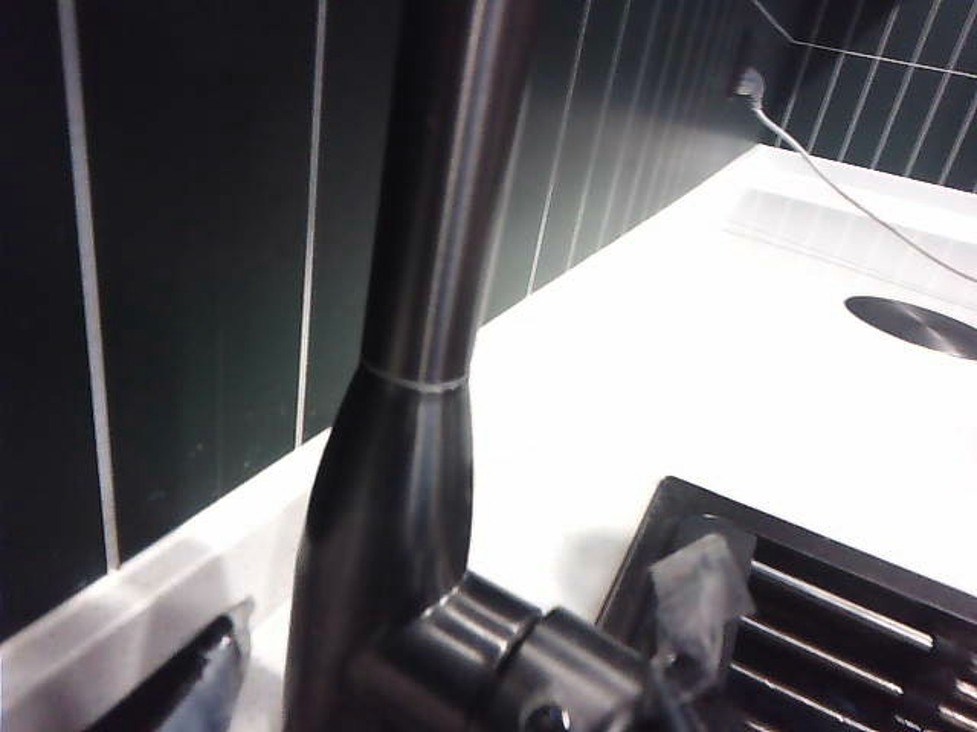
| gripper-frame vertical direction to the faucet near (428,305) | up |
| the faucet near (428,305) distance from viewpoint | 5.2 inches |
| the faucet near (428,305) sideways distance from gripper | 0.2 inches to the left |
